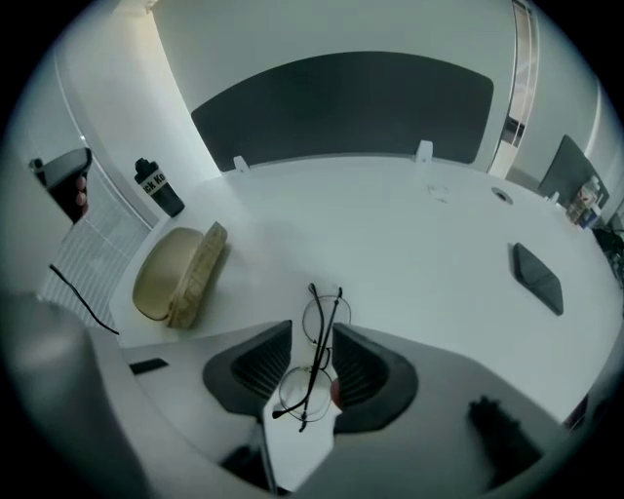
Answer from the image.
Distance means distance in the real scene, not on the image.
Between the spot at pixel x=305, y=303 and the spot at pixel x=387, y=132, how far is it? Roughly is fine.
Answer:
394mm
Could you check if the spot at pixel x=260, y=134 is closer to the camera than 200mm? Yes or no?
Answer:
no
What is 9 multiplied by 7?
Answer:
Sixty-three
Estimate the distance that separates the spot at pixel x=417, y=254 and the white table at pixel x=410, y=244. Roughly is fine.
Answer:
17mm
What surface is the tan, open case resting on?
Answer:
It is resting on a white table.
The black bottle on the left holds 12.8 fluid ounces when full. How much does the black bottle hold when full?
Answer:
The black bottle holds 12.8 fluid ounces when full.
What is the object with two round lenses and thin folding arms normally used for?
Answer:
It is normally worn to help a person see more clearly.
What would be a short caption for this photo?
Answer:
Gripper with eyeglasses near an open case
